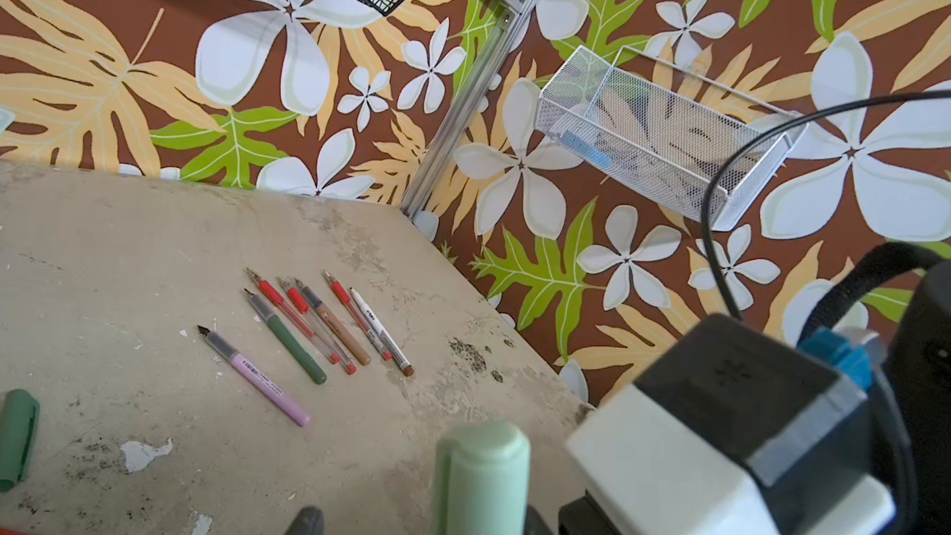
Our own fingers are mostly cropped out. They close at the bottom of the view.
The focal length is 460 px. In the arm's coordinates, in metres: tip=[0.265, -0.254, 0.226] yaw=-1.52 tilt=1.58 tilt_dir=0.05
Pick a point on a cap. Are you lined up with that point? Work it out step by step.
Cap: pixel (480, 494)
Going straight down, the gripper lands at: (417, 534)
Error right in the picture ≈ -0.003 m
Error up in the picture ≈ -0.010 m (measured in the arm's xy plane; from this camera angle, the point appears above the landing spot)
Picture right, in the arm's axes = (cos(yaw), sin(yaw)) = (cos(-1.52), sin(-1.52)) = (0.051, -0.999)
Picture up, in the arm's axes = (-sin(yaw), cos(yaw)) = (0.999, 0.051)
Move = error right × picture right + error up × picture up = -0.003 × (0.051, -0.999) + (-0.010) × (0.999, 0.051) = (-0.010, 0.002) m
Target = tip + move = (0.265, -0.254) + (-0.010, 0.002) = (0.255, -0.252) m
Length of the move = √((-0.010)² + 0.002²) = 0.010 m
Lined up (within 0.02 m)? 0.010 < 0.02, so yes
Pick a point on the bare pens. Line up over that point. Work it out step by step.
Bare pens: pixel (313, 322)
Going straight down, the gripper lands at: (417, 534)
Error right in the picture ≈ -0.015 m
Error up in the picture ≈ 0.343 m
Picture right, in the arm's axes = (cos(yaw), sin(yaw)) = (cos(-1.52), sin(-1.52)) = (0.051, -0.999)
Picture up, in the arm's axes = (-sin(yaw), cos(yaw)) = (0.999, 0.051)
Move = error right × picture right + error up × picture up = -0.015 × (0.051, -0.999) + 0.343 × (0.999, 0.051) = (0.342, 0.032) m
Target = tip + move = (0.265, -0.254) + (0.342, 0.032) = (0.607, -0.222) m
Length of the move = √(0.342² + 0.032²) = 0.343 m
Lined up before moving (within 0.02 m)? 0.343 ≥ 0.02, so no
